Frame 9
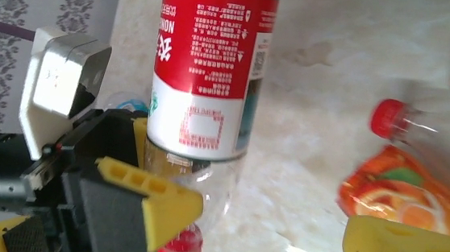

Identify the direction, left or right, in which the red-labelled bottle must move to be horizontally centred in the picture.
left
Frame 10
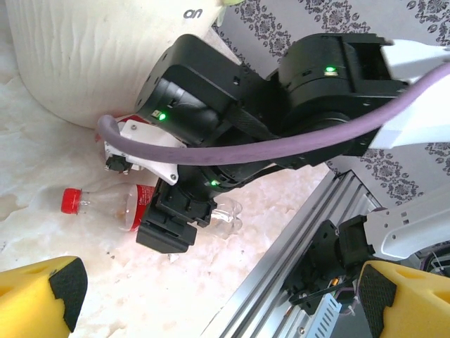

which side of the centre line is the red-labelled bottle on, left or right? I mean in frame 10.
left
